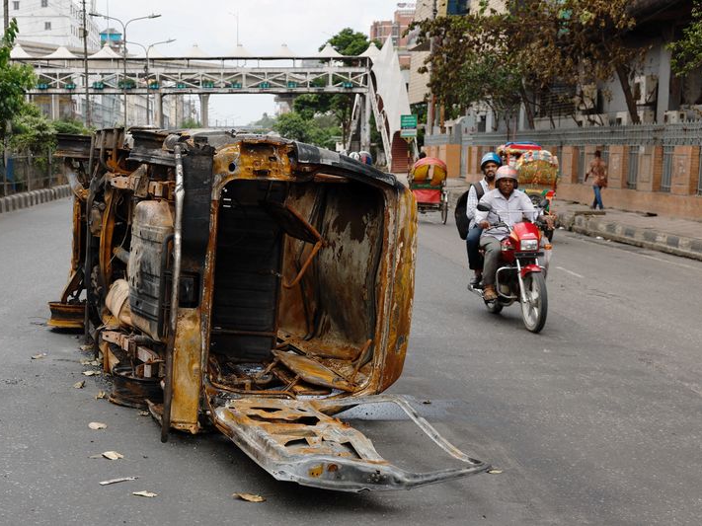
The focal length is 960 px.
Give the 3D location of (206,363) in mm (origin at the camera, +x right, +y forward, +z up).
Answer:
(-792, 5277, -554)

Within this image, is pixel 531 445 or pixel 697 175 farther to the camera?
pixel 697 175

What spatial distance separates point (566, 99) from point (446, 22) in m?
6.67

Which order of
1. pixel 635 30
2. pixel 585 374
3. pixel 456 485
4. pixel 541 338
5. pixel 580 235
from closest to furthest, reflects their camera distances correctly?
pixel 456 485
pixel 585 374
pixel 541 338
pixel 580 235
pixel 635 30

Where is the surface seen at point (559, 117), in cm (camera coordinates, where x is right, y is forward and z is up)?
(855, 3964, 596)

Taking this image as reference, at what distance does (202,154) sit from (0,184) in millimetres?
22546

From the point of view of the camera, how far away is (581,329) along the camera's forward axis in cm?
958

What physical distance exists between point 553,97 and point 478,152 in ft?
21.2

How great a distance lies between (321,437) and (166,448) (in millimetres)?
934

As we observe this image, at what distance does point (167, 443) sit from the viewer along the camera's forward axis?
17.3 feet

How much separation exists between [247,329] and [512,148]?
14.0m

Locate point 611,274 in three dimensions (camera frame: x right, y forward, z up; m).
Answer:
(3.88, 14.38, -0.18)

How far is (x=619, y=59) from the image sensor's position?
90.8 feet

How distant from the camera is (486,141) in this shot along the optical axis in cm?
4501

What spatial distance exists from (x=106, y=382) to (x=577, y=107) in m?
30.9

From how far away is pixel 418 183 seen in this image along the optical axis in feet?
77.3

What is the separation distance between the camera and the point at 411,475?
4.49 m

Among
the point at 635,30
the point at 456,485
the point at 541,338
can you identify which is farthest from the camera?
the point at 635,30

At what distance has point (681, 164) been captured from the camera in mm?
23962

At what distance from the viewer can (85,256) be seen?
838 cm

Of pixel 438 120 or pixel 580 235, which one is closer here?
pixel 580 235

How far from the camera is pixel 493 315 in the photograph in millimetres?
10315
